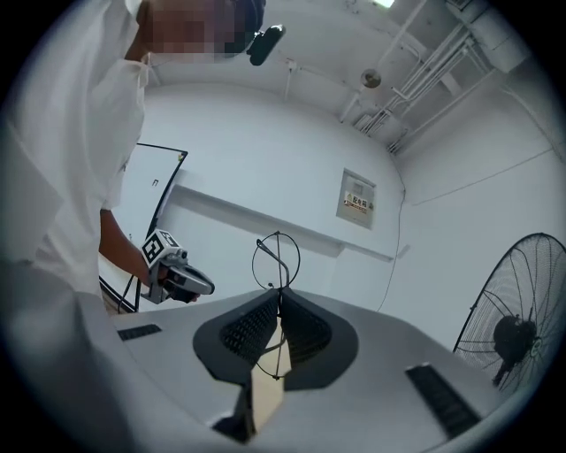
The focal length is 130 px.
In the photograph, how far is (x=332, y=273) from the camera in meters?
1.238

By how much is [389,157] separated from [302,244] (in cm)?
182.9

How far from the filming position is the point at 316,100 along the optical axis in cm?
136.5

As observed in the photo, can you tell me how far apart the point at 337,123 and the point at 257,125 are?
1049 millimetres

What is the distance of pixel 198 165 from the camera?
40.87 inches

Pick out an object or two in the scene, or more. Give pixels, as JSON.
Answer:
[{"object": "thin wire glasses", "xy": [277, 261]}]

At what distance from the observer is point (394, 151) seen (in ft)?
4.997

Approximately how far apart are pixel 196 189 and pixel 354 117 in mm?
2098

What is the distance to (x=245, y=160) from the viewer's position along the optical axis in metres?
1.118

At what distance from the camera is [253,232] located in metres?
1.178

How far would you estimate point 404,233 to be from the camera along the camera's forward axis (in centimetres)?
122.2

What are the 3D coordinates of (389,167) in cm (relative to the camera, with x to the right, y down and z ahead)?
(146.5, -76.7, 146.9)

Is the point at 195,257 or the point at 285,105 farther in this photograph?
the point at 285,105

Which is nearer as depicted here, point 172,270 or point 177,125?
point 172,270

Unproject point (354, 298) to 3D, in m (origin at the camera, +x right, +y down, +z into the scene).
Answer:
(0.694, 0.731, 1.110)

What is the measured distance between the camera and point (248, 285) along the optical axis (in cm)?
108.9

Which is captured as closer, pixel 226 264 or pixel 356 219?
pixel 226 264

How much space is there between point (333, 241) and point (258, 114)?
1.605 meters
